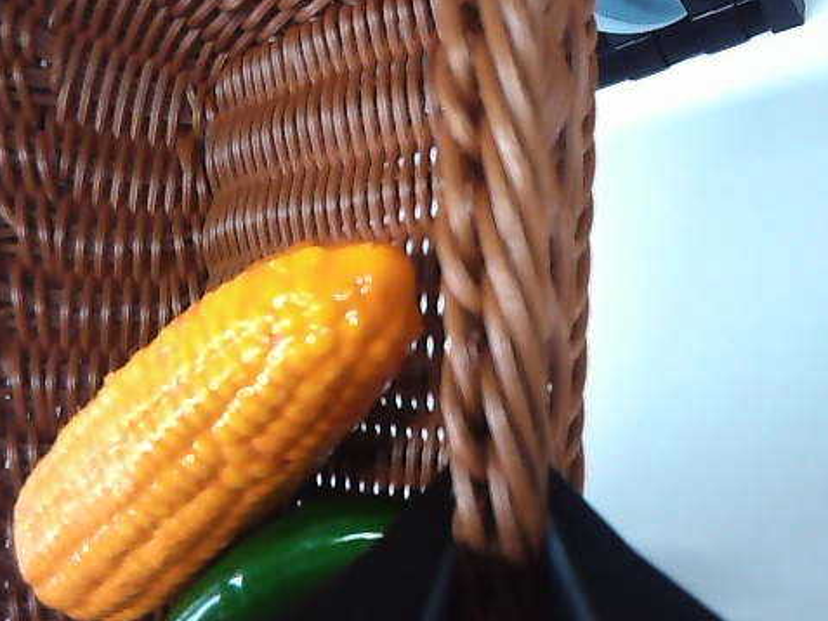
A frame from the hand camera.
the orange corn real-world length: 113 mm
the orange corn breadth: 44 mm
